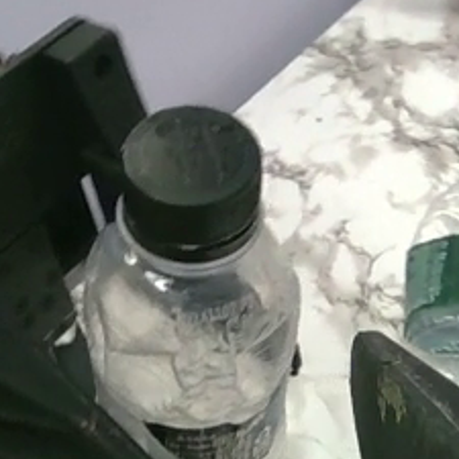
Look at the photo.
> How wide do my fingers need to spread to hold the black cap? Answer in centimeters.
2.7 cm.
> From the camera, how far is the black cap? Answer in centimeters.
16.2 cm.
